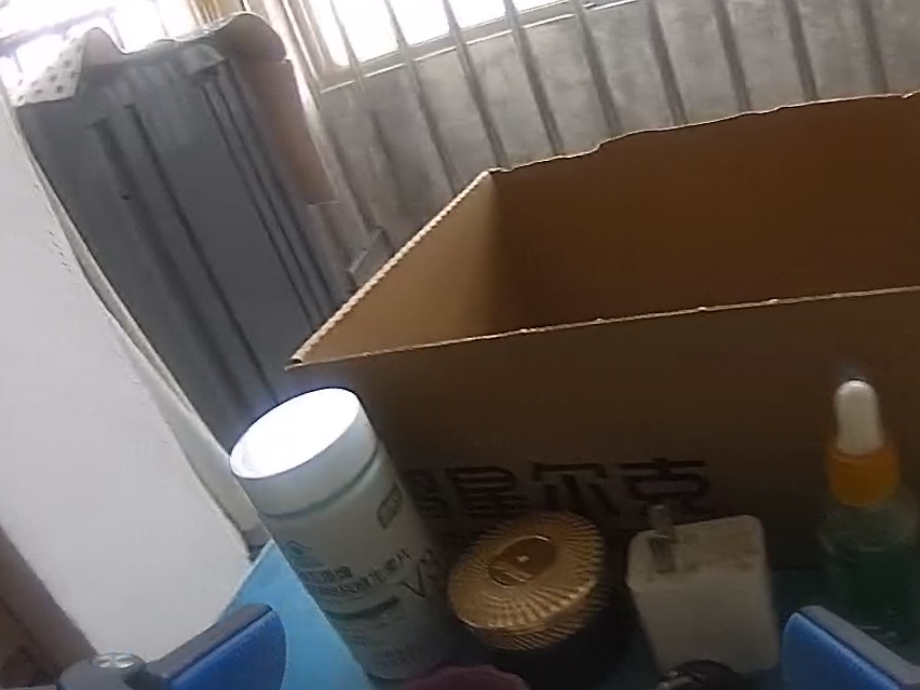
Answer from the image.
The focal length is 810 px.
What depth does the camera see the cardboard box at (631,323) at in centimeters? Answer in JSON.
=> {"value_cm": 24}
Along the viewing direction, how far away is the white bottle at (319,479) in centimeters? Answer in JSON.
=> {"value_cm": 26}
Let's figure out how wide the gold lid is. (Unit: centimeters) Answer in JSON.
=> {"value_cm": 5}
Tell me how far into the scene the dropper bottle at (871,523) sits, measured from the camera. (Unit: centimeters) Answer in JSON.
=> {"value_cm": 22}
